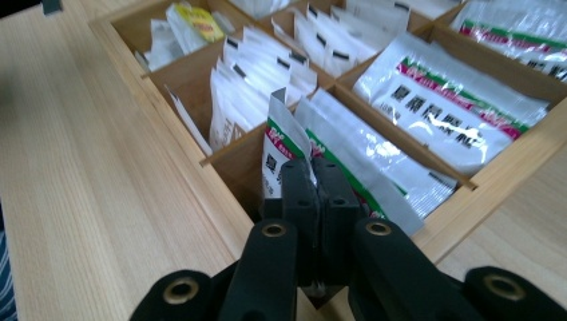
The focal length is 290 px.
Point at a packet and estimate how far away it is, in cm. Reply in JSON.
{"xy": [462, 113], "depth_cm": 11.8}
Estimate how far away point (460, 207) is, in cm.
9.5
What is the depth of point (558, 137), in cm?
10.7
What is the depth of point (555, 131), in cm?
10.9
